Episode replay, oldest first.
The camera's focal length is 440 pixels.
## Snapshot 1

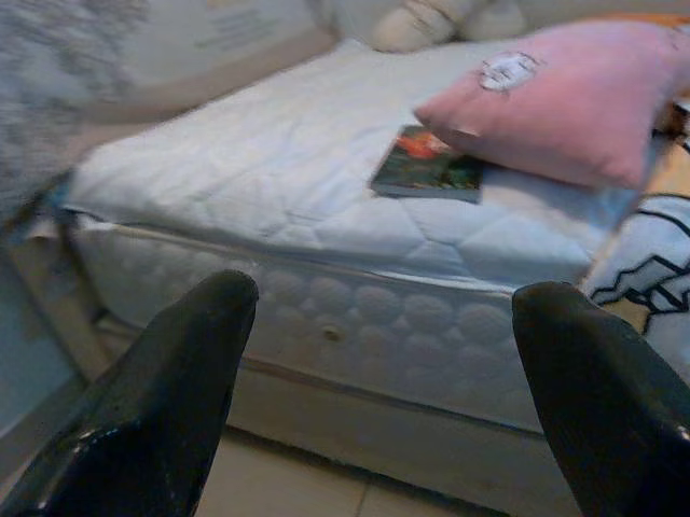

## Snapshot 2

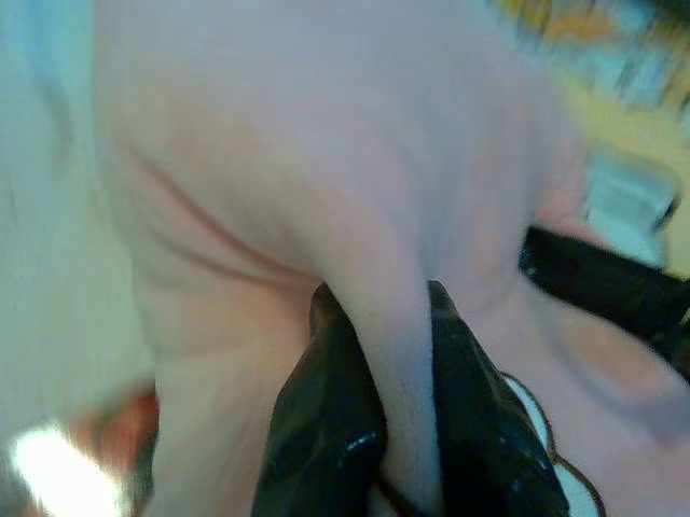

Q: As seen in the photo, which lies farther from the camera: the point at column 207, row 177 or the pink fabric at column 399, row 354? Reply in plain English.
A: Ranking the point at column 207, row 177 and the pink fabric at column 399, row 354 by depth, the farther comes out as the point at column 207, row 177.
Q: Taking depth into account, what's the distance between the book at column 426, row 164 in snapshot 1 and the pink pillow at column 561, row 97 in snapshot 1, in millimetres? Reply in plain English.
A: The Euclidean distance from the book at column 426, row 164 in snapshot 1 to the pink pillow at column 561, row 97 in snapshot 1 measures 180 mm.
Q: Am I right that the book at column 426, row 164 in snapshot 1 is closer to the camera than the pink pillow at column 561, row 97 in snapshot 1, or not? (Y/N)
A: N
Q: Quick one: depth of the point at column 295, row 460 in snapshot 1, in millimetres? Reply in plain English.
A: The camera is separated from the point at column 295, row 460 in snapshot 1 by 874 mm.
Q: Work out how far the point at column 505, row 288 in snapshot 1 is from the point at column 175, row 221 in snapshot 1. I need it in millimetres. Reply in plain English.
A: The direct distance between the point at column 505, row 288 in snapshot 1 and the point at column 175, row 221 in snapshot 1 works out to 465 mm.
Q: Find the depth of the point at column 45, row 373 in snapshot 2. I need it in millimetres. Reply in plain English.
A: From the lens, the point at column 45, row 373 in snapshot 2 is about 188 mm away.
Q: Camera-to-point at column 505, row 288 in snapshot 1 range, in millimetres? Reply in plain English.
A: From where the picture was taken, the point at column 505, row 288 in snapshot 1 is about 486 mm away.
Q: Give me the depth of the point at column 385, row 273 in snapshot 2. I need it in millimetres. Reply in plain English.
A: The point at column 385, row 273 in snapshot 2 lies at roughly 65 mm from the camera.
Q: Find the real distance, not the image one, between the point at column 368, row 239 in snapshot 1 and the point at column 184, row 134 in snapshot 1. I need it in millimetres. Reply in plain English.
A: Straight-line distance, the point at column 368, row 239 in snapshot 1 to the point at column 184, row 134 in snapshot 1: 515 mm.
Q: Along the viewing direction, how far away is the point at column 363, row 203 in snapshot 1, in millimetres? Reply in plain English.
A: The point at column 363, row 203 in snapshot 1 appears at a camera distance of 565 mm.
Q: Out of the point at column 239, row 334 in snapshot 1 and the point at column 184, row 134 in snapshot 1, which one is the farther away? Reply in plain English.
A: Comparing the point at column 239, row 334 in snapshot 1 with the point at column 184, row 134 in snapshot 1, the object at greater depth is the point at column 184, row 134 in snapshot 1.
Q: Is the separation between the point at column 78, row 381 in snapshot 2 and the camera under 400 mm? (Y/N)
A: Y
